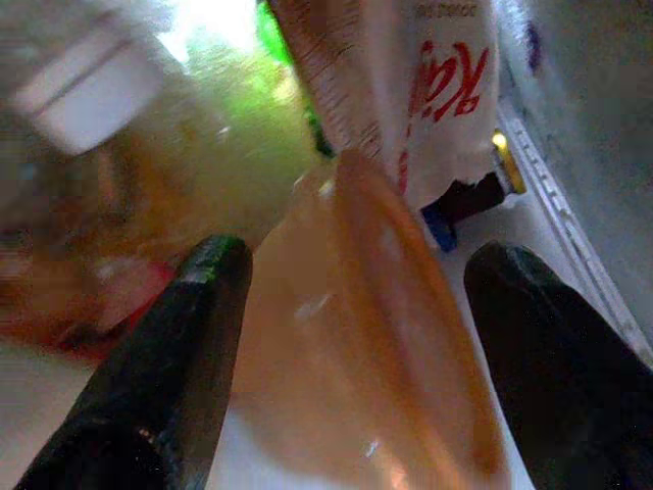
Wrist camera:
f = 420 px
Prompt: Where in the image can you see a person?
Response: no person in view

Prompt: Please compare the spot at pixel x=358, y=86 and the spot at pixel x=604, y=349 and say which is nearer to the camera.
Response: the spot at pixel x=604, y=349

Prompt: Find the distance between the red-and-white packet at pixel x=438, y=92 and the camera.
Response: roughly 276 mm

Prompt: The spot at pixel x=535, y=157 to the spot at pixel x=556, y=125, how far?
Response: roughly 108 mm

